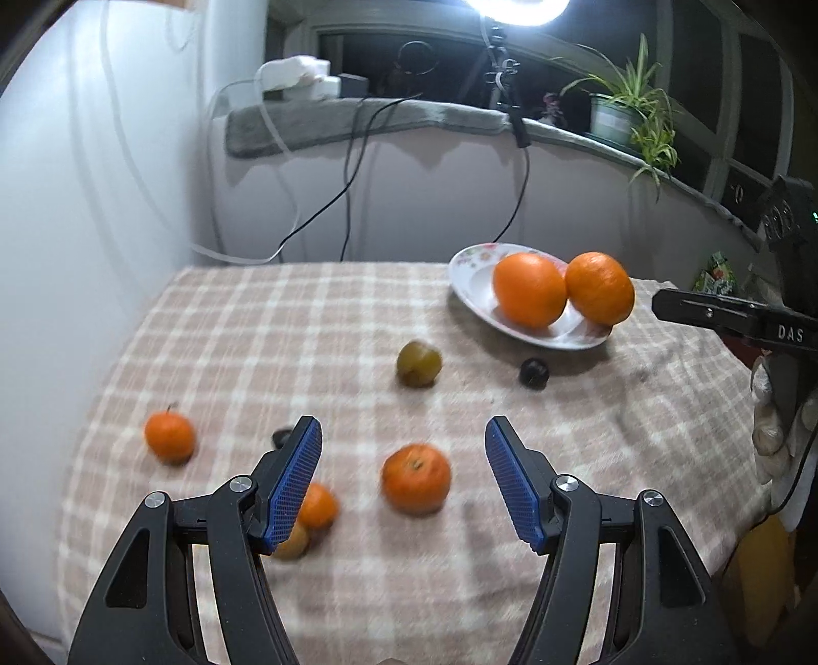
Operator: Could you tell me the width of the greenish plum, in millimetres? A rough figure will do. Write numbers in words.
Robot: thirty-two millimetres
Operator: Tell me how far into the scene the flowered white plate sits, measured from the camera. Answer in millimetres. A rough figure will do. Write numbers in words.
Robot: three hundred twenty-six millimetres
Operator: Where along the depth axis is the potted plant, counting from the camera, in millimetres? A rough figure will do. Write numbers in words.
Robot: three hundred eighty-five millimetres
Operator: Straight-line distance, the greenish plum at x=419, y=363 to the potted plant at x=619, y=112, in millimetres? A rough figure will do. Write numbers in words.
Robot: six hundred forty-five millimetres
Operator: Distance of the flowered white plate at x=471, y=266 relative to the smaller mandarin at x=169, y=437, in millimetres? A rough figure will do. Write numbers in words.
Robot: three hundred fourteen millimetres
